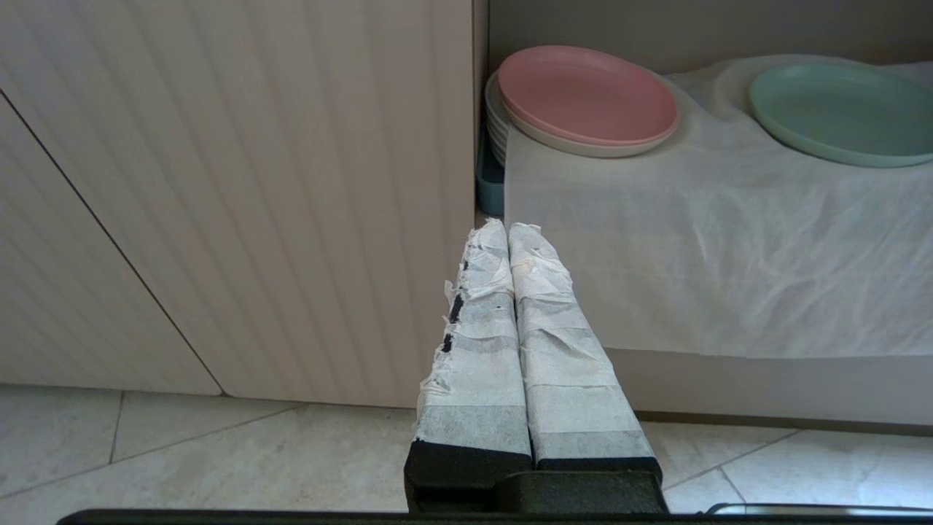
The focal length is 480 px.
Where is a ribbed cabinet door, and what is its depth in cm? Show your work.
Pixel: (241, 189)
Opposite edges: (88, 203), (472, 203)
Size in pixels = 472 − 88 = 384 px
Actual size ≈ 39.0 cm
Depth = focal length × actual size / size in pixels = 480 × 39.0 / 384 = 48.8 cm
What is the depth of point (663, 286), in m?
0.521
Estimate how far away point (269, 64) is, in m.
0.360
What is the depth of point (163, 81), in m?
0.376
